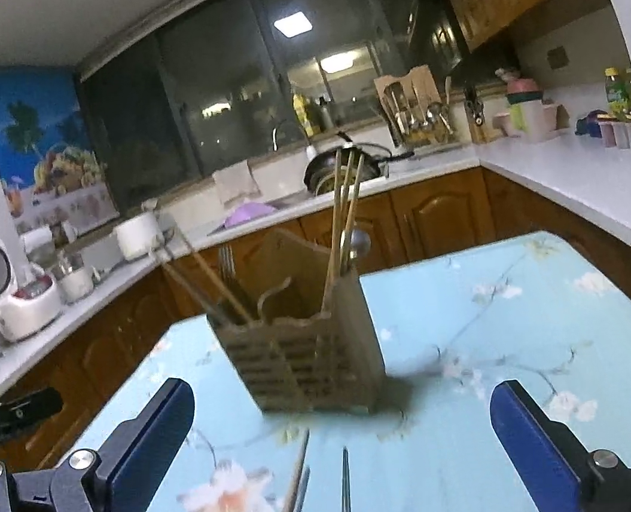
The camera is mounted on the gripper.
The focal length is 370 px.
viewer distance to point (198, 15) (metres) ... 1.7
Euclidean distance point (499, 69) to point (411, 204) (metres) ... 1.0
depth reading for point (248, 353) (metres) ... 0.3
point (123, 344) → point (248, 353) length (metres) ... 1.1
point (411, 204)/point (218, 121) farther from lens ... point (218, 121)
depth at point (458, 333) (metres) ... 0.4
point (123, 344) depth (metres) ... 1.2
